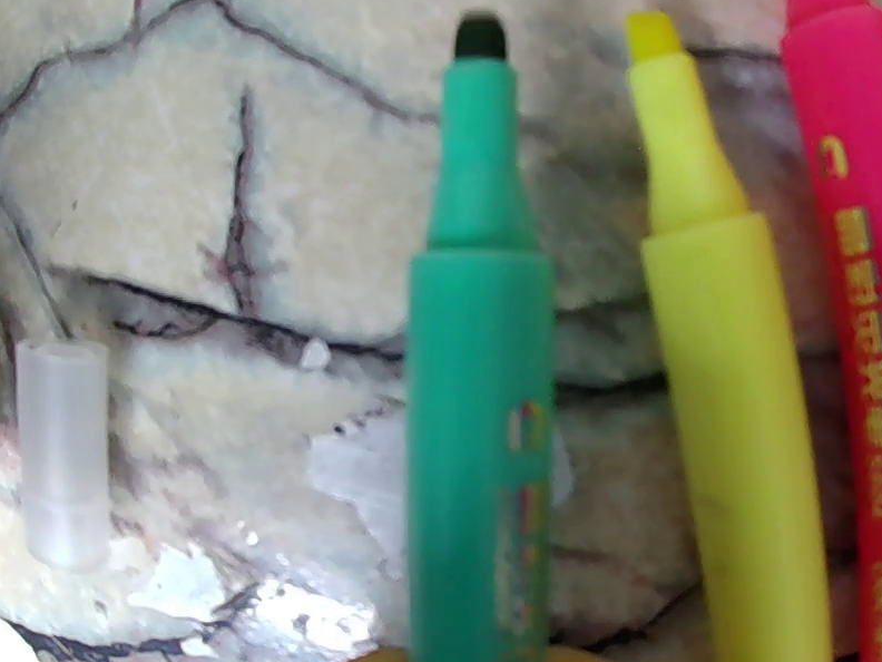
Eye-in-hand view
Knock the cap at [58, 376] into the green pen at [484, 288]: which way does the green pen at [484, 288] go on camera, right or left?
Right.

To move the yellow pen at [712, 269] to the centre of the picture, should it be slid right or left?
Left.

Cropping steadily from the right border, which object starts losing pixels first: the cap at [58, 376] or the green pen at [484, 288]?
The green pen.

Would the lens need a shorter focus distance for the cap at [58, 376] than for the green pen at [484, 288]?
No.

